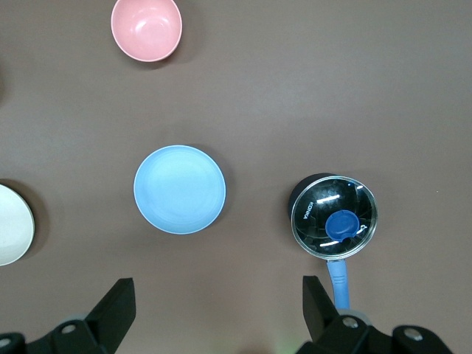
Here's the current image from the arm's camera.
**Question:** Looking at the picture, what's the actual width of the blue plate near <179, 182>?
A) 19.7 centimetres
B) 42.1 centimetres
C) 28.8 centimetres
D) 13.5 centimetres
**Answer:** A) 19.7 centimetres

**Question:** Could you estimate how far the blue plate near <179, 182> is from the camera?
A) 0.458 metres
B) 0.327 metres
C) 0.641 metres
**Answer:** C) 0.641 metres

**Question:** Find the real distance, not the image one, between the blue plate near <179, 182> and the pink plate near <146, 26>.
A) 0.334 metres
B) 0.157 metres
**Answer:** A) 0.334 metres

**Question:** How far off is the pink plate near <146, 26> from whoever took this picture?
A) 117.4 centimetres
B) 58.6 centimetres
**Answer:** B) 58.6 centimetres

